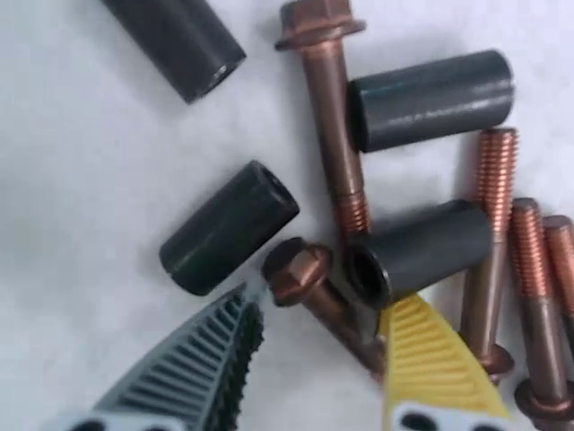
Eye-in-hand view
Question: I'm wondering how far the bolt @ 300,269 is from the crossing sleeve @ 416,250. [metres] Tell me briefly.
Answer: Best guess: 0.030 m.

Question: Is point 265,354 nearer the camera than point 478,66, or is it the reverse? Tell me briefly.
Answer: That's point 478,66.

Question: How far into the scene is the bolt @ 300,269, counting from the camera? [metres] Tell me briefly.
Answer: Around 0.106 m.

Question: Which of these two is further from the camera: point 553,313, the crossing sleeve @ 416,250? Tell me briefly.
Answer: Point 553,313 lies farther out.

